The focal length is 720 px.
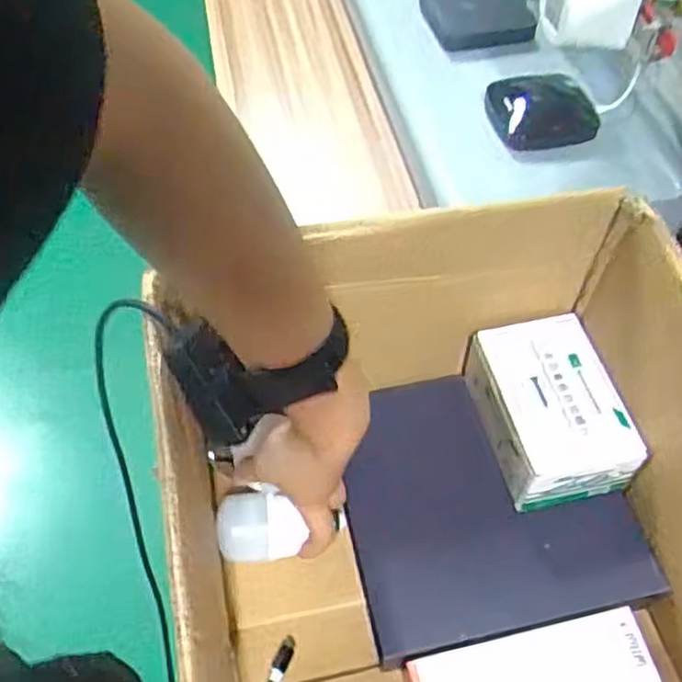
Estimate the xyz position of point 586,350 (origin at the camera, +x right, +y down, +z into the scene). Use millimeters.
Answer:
(184, 7, 539)

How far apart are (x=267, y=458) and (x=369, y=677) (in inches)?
7.22

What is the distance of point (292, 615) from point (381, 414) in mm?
165

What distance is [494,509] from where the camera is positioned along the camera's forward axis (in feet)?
1.75

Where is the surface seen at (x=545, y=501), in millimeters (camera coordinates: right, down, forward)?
(149, 117, 522)

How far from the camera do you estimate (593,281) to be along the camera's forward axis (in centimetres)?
51.5

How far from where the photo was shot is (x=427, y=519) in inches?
20.93

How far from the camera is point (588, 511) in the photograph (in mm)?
520

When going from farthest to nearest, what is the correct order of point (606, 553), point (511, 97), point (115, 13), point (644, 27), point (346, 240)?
point (511, 97) → point (644, 27) → point (606, 553) → point (346, 240) → point (115, 13)

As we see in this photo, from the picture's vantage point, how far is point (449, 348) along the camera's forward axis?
57.2cm

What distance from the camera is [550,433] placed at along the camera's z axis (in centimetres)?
50.0

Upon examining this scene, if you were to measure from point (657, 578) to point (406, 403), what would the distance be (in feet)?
0.71

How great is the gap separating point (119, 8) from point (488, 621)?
1.393 ft

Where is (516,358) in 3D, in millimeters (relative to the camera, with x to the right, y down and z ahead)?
(128, 13, 526)

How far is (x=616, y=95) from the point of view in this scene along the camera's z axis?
80.2 centimetres

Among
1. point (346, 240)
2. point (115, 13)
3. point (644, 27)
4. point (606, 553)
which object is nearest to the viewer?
point (115, 13)

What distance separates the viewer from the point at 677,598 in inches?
19.69

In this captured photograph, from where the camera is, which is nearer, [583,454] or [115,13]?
[115,13]

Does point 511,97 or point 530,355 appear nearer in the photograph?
point 530,355

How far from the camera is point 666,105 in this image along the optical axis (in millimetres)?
755

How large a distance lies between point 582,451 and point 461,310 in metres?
0.13

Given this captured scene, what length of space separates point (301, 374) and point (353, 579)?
0.23 m
